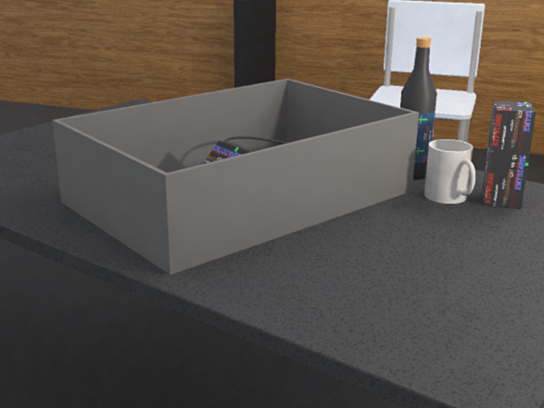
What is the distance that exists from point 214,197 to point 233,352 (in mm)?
1077

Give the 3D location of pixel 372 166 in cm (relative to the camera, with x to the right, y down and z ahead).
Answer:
(19.6, -7.4, 141.6)

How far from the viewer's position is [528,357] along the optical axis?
0.96 m

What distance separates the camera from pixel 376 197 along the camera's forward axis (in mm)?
1455

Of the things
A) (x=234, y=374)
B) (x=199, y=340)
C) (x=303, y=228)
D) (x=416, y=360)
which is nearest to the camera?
(x=416, y=360)

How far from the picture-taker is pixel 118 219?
4.150ft

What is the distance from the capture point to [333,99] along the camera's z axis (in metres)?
1.63

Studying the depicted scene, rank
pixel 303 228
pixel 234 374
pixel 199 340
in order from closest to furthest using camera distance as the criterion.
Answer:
pixel 303 228, pixel 234 374, pixel 199 340

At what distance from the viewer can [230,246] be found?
4.044ft

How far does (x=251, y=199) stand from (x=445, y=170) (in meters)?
0.44

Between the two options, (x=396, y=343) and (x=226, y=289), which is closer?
(x=396, y=343)

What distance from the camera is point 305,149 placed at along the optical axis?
128.2 cm

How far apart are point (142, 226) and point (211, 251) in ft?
0.40

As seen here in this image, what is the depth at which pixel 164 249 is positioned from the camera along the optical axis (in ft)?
3.81

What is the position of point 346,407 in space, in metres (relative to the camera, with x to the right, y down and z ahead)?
(0.197, 0.540, 1.922)

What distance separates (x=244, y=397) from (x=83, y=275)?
919 millimetres

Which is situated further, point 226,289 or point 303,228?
point 303,228

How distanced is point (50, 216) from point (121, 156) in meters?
0.27

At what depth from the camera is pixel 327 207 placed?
136.6 cm

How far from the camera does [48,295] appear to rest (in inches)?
96.84

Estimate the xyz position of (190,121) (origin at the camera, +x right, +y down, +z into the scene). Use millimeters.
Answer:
(-178, -180, 1585)

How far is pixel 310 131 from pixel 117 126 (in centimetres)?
47.4
